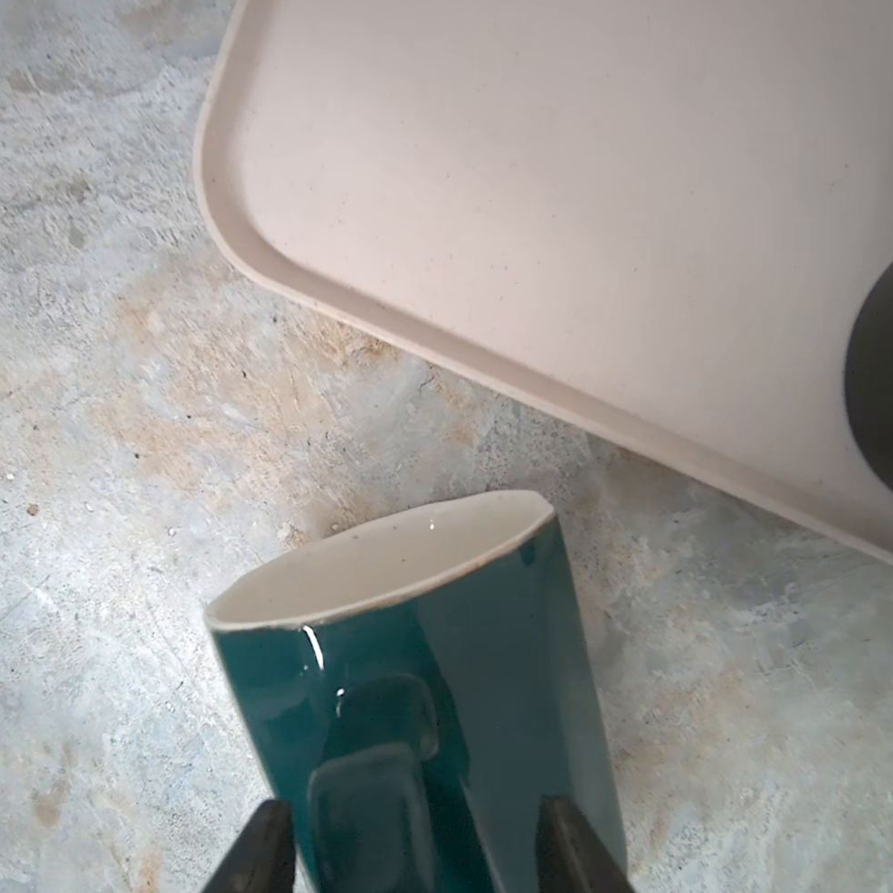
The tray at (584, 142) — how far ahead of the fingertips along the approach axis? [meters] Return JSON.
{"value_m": 0.144}
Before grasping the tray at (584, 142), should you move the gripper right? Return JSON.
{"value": true}
